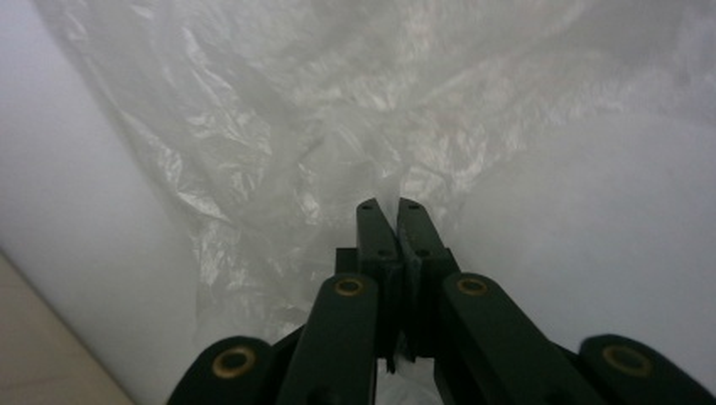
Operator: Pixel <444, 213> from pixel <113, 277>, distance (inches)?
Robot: 5.0 in
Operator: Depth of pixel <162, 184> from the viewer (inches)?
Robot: 5.8 in
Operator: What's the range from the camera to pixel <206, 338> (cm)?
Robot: 12.8 cm
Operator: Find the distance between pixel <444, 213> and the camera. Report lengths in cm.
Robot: 12.7 cm
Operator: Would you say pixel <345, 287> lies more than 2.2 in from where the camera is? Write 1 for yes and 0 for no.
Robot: 1
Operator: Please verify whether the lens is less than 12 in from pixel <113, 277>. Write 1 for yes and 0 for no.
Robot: 1
